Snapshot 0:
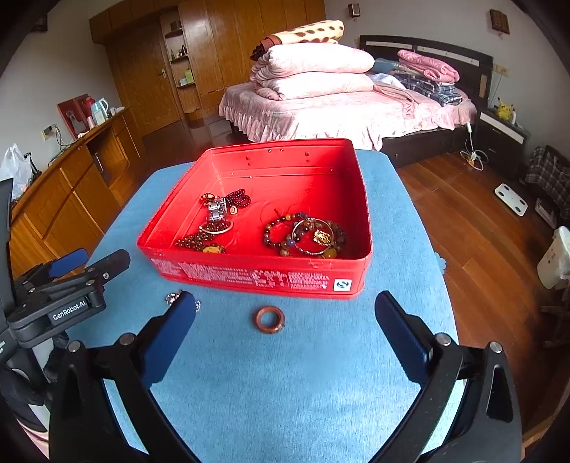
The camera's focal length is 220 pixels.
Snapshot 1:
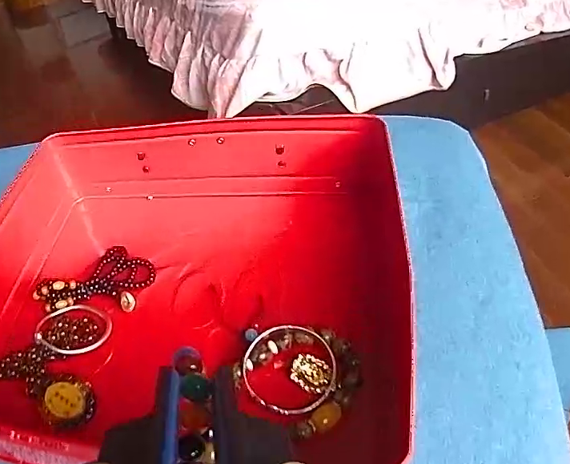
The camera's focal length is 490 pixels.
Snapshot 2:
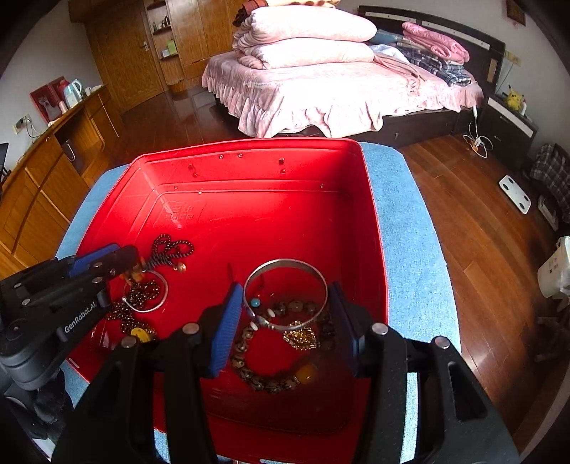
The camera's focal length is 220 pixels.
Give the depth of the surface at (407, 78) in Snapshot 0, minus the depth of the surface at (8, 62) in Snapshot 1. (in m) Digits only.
-1.029

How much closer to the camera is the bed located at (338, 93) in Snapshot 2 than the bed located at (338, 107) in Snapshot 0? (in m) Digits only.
0.174

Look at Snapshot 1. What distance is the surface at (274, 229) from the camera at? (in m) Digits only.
0.340

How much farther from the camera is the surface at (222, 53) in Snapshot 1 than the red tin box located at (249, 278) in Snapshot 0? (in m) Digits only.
0.734

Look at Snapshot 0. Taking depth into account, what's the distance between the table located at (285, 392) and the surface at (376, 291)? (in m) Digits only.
0.135

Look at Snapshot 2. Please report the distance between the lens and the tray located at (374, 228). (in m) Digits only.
0.121

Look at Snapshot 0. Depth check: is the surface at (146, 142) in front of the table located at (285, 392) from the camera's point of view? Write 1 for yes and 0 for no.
0

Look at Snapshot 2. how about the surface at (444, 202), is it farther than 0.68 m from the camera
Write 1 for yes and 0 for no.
1

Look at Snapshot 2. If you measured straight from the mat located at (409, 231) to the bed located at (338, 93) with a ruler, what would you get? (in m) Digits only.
0.739

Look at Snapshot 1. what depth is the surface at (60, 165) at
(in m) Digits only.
0.350

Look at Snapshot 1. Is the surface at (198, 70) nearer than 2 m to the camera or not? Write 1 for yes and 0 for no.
1

